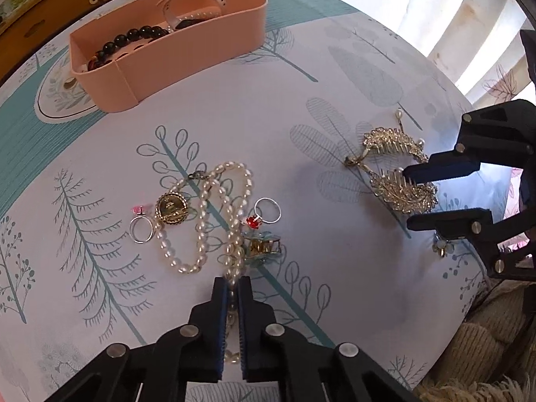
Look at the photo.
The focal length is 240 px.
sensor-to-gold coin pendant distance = 0.139 metres.
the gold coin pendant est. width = 0.020 metres.
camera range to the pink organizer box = 0.141 metres.
